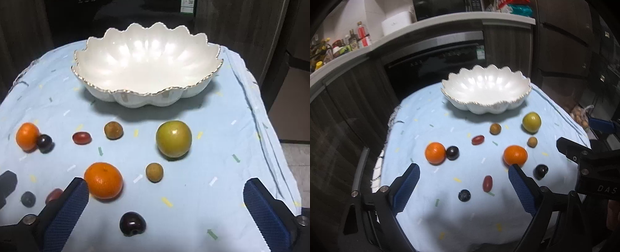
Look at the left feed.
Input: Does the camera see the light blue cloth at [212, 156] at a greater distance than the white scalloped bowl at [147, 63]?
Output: No
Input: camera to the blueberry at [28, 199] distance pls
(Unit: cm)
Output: It's roughly 20.2 centimetres from the lens.
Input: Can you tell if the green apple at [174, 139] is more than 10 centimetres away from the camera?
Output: Yes
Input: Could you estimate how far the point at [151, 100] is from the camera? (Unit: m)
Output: About 0.274 metres.
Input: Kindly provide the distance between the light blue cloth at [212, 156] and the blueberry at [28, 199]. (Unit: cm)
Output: About 26.0 centimetres.
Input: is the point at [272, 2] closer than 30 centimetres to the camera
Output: No
